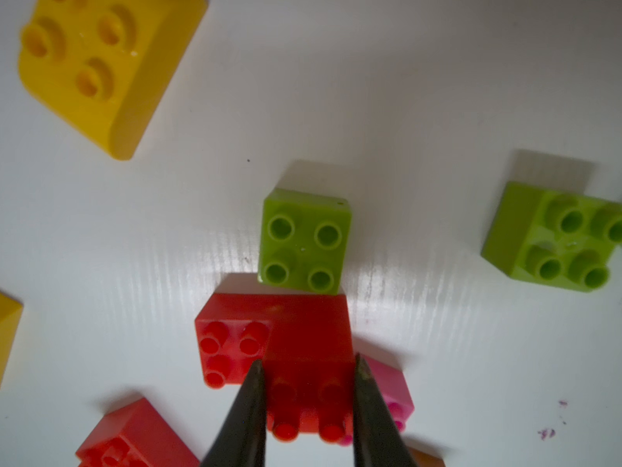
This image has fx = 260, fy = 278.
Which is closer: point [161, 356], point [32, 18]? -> point [32, 18]
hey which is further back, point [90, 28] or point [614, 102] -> point [614, 102]
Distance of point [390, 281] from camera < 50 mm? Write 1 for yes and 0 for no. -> 0
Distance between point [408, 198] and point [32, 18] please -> 138 mm
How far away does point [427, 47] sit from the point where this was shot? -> 94 mm
